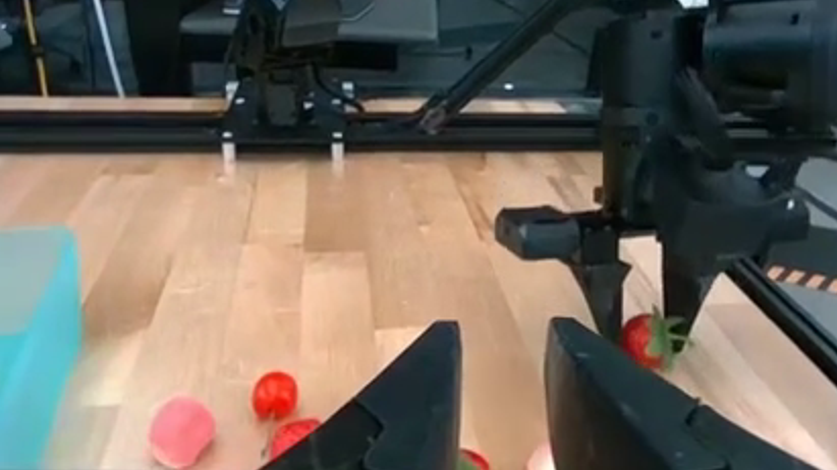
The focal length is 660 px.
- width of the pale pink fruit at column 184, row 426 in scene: 0.029 m
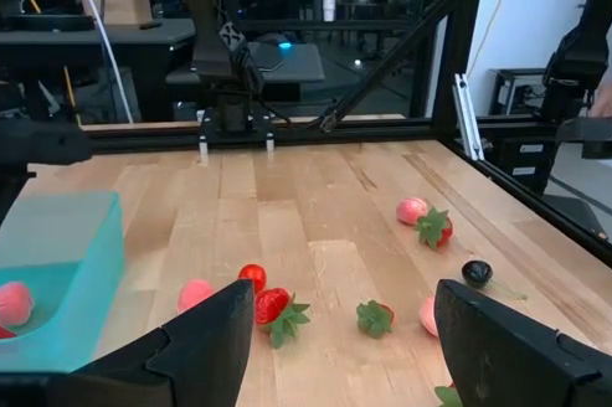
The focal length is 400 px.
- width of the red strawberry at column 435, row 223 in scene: 0.035 m
